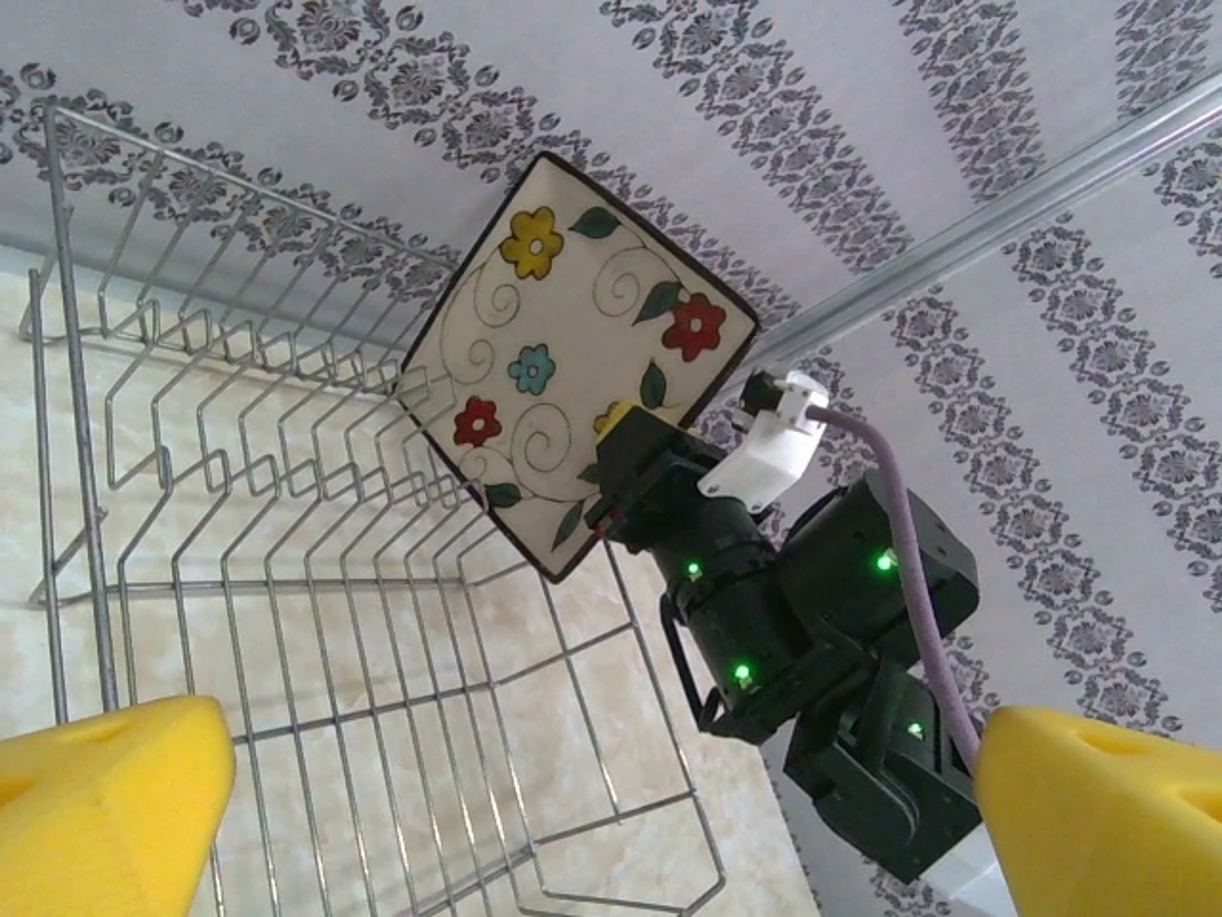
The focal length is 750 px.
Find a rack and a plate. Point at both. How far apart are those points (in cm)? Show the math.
Rack: pixel (287, 574), depth ≈ 45.9 cm
Plate: pixel (573, 354), depth ≈ 49.3 cm
Gap across the image ≈ 22.3 cm
Depth gap = 49.3 - 45.9 = 3.4 cm
Straight-line distance = sqrt(gap across the image^2 + depth gap^2) = sqrt(22.3^2 + 3.4^2) = 22.6 cm
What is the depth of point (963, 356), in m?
0.799
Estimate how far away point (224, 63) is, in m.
0.380
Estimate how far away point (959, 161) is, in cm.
68.7
